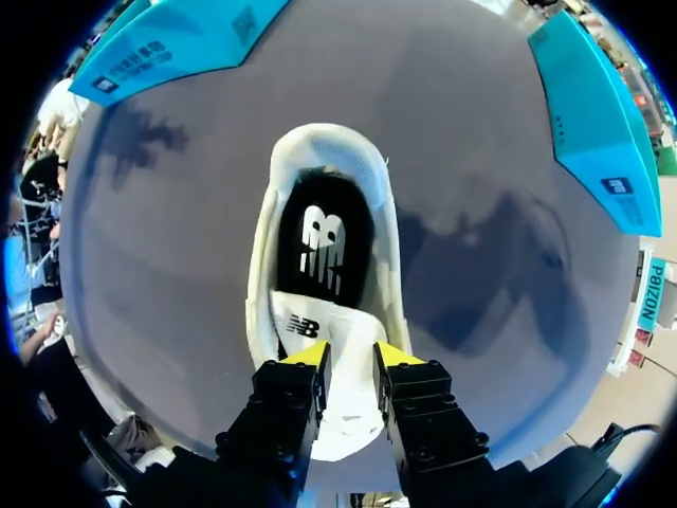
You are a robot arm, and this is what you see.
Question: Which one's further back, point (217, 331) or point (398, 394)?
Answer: Point (217, 331) lies farther out.

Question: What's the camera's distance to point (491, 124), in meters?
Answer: The depth is 0.176 m.

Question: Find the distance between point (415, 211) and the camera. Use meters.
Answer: It's roughly 0.187 m from the lens.

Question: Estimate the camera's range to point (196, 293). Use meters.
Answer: 0.188 m, roughly.

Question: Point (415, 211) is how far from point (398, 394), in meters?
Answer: It's about 0.154 m.

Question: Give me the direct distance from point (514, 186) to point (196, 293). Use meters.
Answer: Just about 0.359 m.

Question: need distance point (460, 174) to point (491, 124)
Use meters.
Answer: Roughly 0.084 m in a straight line.

